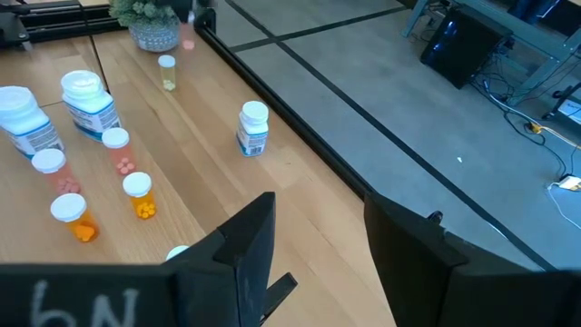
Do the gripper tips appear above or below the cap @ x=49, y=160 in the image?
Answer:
below
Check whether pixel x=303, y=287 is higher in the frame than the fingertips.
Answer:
no
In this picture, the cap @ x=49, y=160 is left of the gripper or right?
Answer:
left
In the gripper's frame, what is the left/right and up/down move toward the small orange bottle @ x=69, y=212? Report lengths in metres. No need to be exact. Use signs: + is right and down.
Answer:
(-0.22, 0.08)
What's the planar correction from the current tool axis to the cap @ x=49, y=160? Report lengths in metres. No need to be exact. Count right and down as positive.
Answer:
(-0.26, 0.05)
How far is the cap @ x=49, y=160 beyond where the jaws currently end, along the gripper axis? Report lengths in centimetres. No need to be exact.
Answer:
18
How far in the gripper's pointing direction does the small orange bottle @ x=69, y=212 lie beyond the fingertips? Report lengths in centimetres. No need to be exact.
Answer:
14
